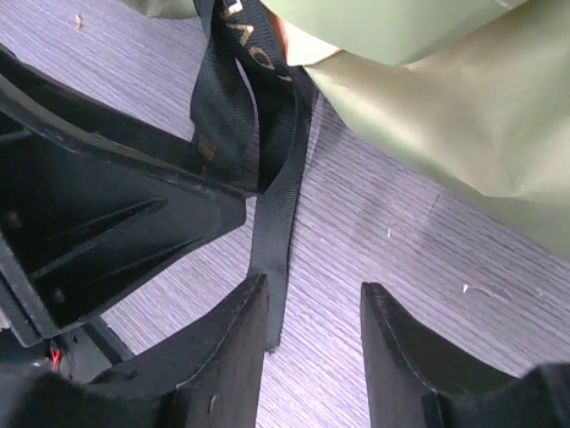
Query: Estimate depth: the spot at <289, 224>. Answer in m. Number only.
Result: 0.211
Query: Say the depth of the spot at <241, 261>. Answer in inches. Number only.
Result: 9.3
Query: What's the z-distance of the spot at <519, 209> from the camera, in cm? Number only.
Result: 11.2
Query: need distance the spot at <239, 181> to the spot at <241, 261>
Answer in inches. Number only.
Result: 1.6
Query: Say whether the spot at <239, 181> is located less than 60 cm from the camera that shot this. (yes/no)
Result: yes
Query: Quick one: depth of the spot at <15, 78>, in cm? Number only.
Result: 17.5
